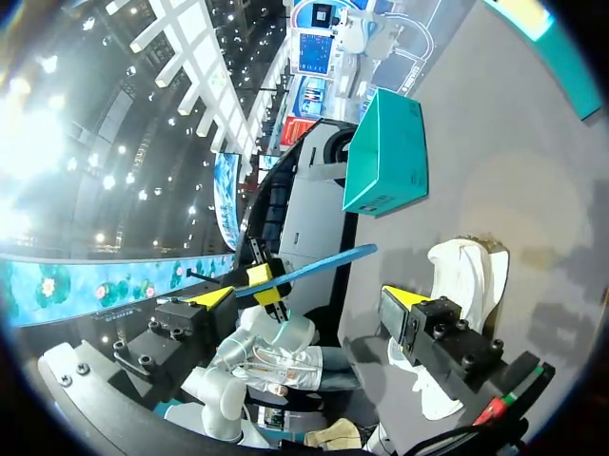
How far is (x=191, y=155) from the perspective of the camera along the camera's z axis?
218.97 inches

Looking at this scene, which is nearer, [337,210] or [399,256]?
[399,256]

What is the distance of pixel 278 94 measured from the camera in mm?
7117

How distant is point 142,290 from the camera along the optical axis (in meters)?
3.99

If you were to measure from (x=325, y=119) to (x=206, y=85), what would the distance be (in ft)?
16.29

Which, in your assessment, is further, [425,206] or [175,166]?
[175,166]

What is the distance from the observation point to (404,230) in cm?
52.2

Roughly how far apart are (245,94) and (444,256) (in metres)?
8.53

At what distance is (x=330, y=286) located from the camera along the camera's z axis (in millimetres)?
2630

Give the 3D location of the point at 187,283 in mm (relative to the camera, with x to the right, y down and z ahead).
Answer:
(-4176, 2231, 5826)

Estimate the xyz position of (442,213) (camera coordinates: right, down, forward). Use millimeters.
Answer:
(282, -12, 358)

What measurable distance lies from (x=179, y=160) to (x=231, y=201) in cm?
231.7

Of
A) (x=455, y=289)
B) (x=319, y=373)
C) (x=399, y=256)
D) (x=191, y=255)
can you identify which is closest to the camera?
(x=455, y=289)

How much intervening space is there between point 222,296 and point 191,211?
23.347ft

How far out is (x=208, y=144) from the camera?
620.1 centimetres

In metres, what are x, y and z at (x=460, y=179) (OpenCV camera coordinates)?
(0.295, -0.078, 0.307)

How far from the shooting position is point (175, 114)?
4480mm

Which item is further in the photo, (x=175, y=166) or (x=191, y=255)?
(x=191, y=255)

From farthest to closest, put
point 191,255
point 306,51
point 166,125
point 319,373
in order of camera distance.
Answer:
point 191,255, point 306,51, point 166,125, point 319,373

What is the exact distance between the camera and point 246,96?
21.794 feet

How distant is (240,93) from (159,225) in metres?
5.69

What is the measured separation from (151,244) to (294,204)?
15.741ft

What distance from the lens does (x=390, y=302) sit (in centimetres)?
9.9
